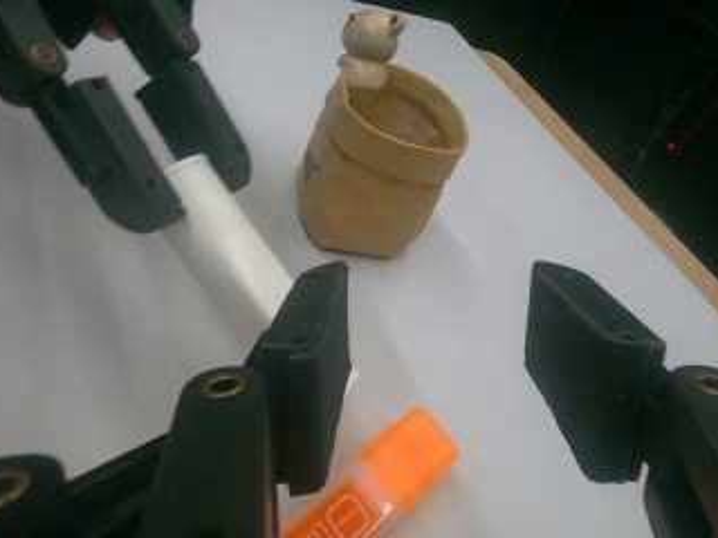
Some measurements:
**Question:** Determine whether point (111, 135) is positioned farther from the camera than point (149, 406).
A) Yes
B) No
**Answer:** B)

**Question:** what is distance of the highlighter at (380, 480) to the camera
A) 17 cm
B) 24 cm
**Answer:** A)

**Question:** Of point (254, 61) and point (111, 359), which is a longer way from the camera?
A) point (254, 61)
B) point (111, 359)
**Answer:** A)

**Question:** how far away is point (232, 93) from the camera in this shot
A) 64 cm
B) 33 cm
C) 125 cm
**Answer:** B)

**Question:** Give the depth of point (407, 388) relative to the camera.
A) 13 cm
B) 37 cm
C) 22 cm
D) 8 cm
**Answer:** C)

**Question:** Distance from point (232, 93) to the highlighter at (380, 480)?
A) 50 cm
B) 26 cm
**Answer:** B)

**Question:** In three-dimensional space, how far apart are point (111, 135) and point (254, 61)?
A) 55 cm
B) 13 cm
C) 27 cm
**Answer:** C)

